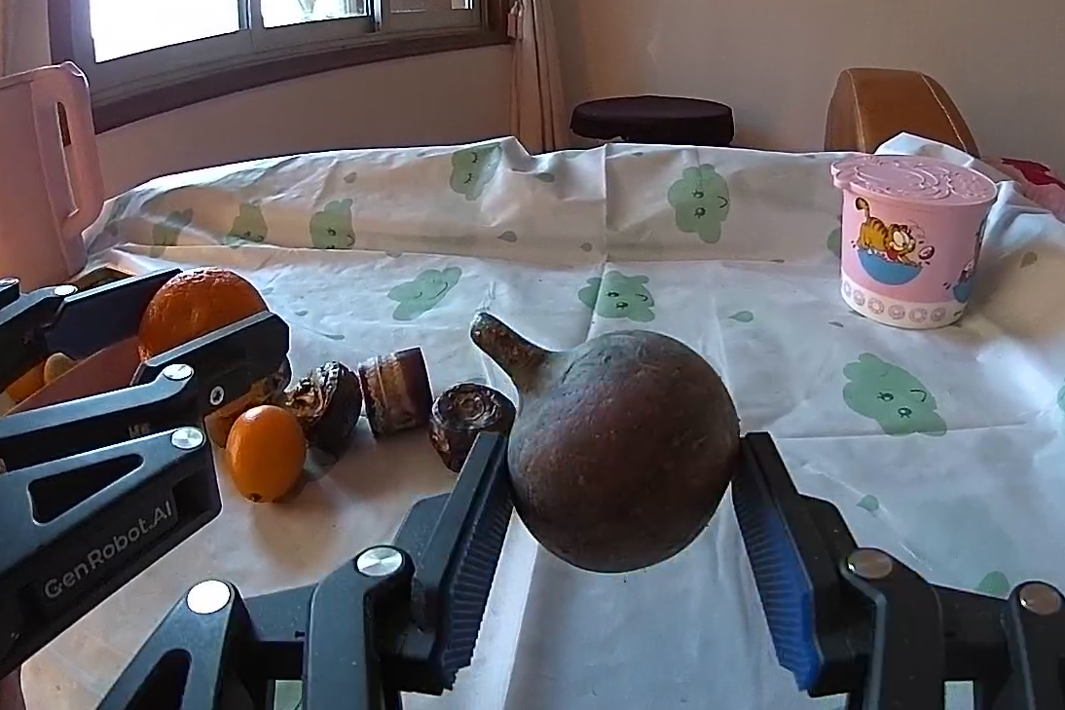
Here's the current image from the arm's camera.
### Would the NumPy slice img[:, img.shape[1] // 2:] include the pink cup?
A. no B. yes
B

### If the gripper always grabs whichever remaining object is closest to the camera, would it grab the brown fruit at (625, 435) later than the large orange at (203, 299)?
A. no B. yes
A

### Poking the pink cup so it drifts toward the brown fruit at (625, 435): left or right side, as the camera sees it?
A. left B. right
B

### Suppose someone at the camera is told the brown fruit at (625, 435) is rightward of the large orange at (203, 299). Were they told the truth?
A. yes B. no
A

### Looking at a transparency of this image from its reverse side, is the large orange at (203, 299) to the right or left?
A. right B. left
A

